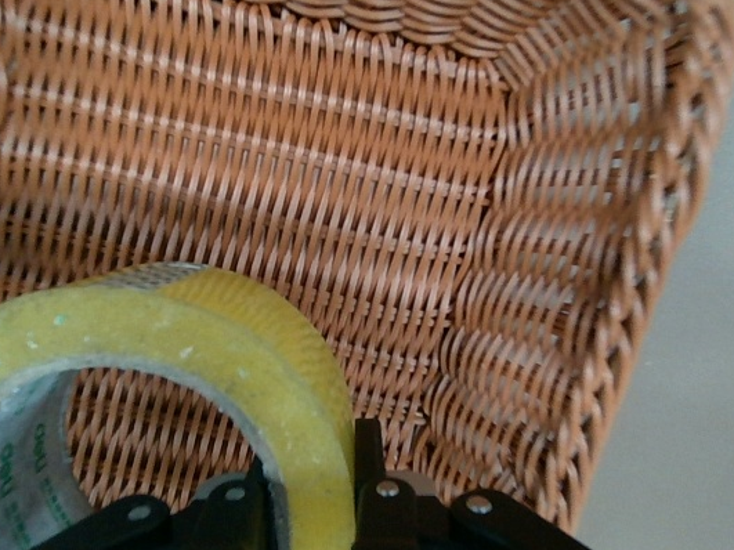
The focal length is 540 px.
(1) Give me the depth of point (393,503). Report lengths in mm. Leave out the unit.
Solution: 114
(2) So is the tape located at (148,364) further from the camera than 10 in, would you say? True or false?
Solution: False.
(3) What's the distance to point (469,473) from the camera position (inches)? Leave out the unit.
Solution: 7.2
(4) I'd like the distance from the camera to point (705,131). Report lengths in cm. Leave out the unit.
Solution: 13.6
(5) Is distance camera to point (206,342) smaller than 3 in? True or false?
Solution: False.
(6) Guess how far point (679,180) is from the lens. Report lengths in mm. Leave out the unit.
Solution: 138
